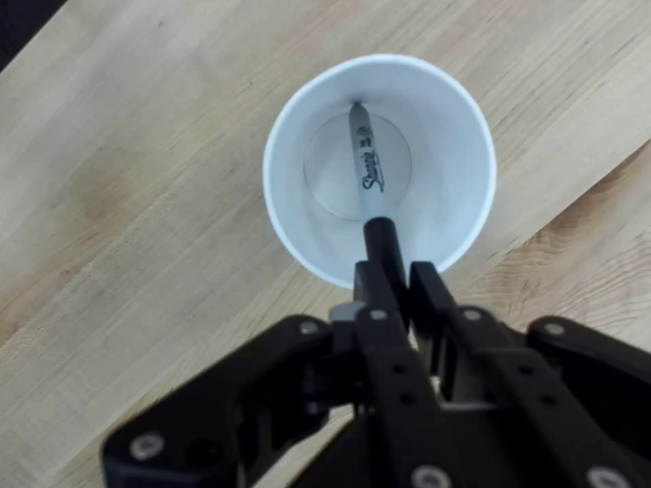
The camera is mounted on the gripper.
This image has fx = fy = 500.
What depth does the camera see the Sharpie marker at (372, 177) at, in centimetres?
19.5 centimetres.

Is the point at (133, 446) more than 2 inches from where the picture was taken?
Yep.

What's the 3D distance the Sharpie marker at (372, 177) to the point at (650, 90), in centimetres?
20.2 centimetres.

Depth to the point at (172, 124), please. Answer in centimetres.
28.7 centimetres.

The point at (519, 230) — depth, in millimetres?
304 millimetres.

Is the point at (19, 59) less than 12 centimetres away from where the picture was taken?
Nope.

